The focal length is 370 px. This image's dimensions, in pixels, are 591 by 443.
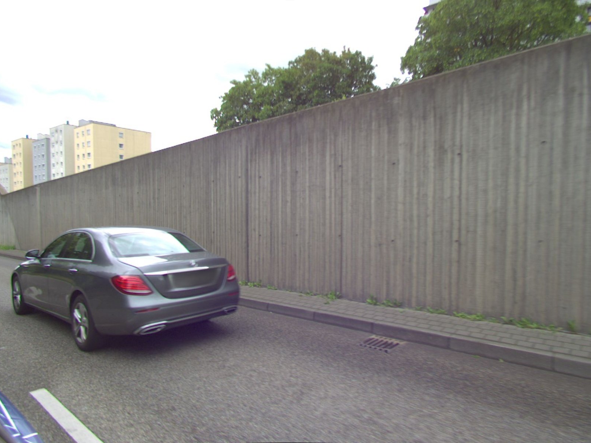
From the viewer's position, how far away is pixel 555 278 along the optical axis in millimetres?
4346

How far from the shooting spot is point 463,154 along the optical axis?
16.3 ft

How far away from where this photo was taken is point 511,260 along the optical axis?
461cm

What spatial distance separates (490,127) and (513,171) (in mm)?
622

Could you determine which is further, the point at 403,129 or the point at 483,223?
the point at 403,129

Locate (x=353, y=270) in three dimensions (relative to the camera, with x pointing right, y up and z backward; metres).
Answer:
(0.95, -0.78, -6.02)

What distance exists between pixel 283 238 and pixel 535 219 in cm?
405

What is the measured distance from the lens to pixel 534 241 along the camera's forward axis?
442 cm

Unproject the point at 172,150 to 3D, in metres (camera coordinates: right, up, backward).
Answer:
(-3.17, 1.80, -9.49)

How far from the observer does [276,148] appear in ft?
23.1

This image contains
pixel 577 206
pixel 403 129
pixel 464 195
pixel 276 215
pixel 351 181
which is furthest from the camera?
pixel 276 215

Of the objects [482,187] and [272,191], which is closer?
[482,187]

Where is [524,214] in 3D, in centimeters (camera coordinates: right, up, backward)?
(280, 8, -452)

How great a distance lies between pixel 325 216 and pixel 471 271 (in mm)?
2462

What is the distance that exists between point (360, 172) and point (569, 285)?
3.05 meters

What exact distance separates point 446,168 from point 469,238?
37.9 inches

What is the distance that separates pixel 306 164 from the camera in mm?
6586

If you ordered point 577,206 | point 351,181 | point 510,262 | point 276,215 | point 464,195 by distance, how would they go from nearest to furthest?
point 577,206, point 510,262, point 464,195, point 351,181, point 276,215

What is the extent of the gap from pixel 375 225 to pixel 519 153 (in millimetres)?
2126

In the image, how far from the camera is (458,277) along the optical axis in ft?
16.5

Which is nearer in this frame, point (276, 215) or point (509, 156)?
point (509, 156)

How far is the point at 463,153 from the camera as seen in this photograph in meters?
4.95

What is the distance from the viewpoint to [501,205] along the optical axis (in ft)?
15.3
